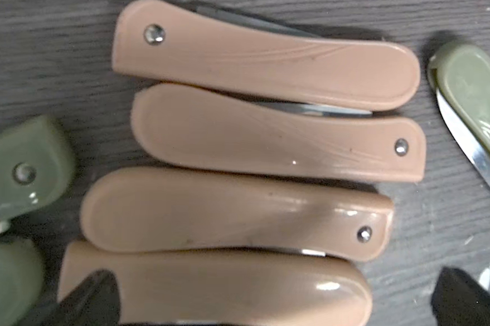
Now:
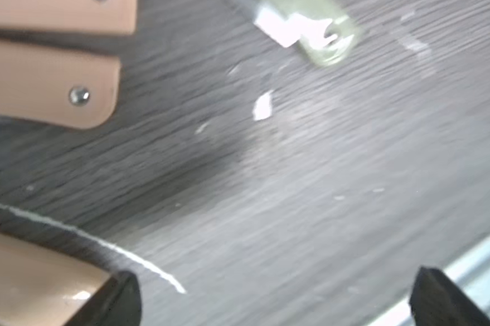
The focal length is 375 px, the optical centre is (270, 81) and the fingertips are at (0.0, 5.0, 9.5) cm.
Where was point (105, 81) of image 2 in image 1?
[383, 223]
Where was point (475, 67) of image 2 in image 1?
out of view
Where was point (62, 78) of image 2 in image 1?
[356, 219]
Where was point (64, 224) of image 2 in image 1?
out of view
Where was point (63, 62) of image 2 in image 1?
[361, 206]
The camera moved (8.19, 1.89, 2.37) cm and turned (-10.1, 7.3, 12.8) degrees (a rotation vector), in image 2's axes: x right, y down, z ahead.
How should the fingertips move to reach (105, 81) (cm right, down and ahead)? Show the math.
In image 1: (383, 223)
Lens distortion: small
With the camera's turn undone = (383, 223) rotated by (10.1, -7.3, -12.8) degrees = (348, 128)
Parallax in x = 348 - 105 = 243 px
Pixels from centre = 348 - 270 = 78 px
Depth = (focal length * move right - pixels from centre * move ahead) / parallax = (375 * 8.19 - 78 * 2.37) / 243 = (3071.25 - 184.86) / 243 = 2886.39 / 243 = 11.9 cm
Right of the camera = (x - centre x) * depth / focal length = (105 - 270) * 11.9 / 375 = -5.2 cm
Down from the camera = (y - centre y) * depth / focal length = (81 - 81) * 11.9 / 375 = 0.0 cm
From the fingertips = (right, down, depth) - fingertips = (-5.2, 0.0, 11.9) - (0.0, 5.0, 9.5) = (-5.2, -5.0, 2.4) cm
Is that point where the fingertips would close? no
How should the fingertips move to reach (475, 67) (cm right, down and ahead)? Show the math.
In image 1: out of view, so can't triangulate
Depth: about 19.6 cm
Right of the camera = (x - centre x) * depth / focal length = (475 - 270) * 19.6 / 375 = 10.7 cm
Down from the camera = (y - centre y) * depth / focal length = (67 - 81) * 19.6 / 375 = -0.7 cm
From the fingertips = (right, down, depth) - fingertips = (10.7, -0.7, 19.6) - (0.0, 5.0, 9.5) = (10.7, -5.7, 10.1) cm
Is that point where the fingertips would close? no
